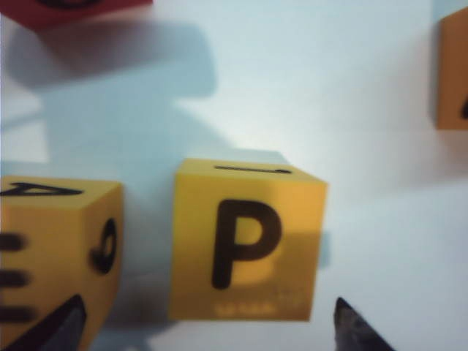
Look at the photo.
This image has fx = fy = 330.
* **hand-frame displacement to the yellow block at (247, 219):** right by 1.1 centimeters, up by 1.6 centimeters, forward by 2.2 centimeters
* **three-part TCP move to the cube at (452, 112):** right by 10.4 centimeters, up by 3.1 centimeters, forward by 8.2 centimeters
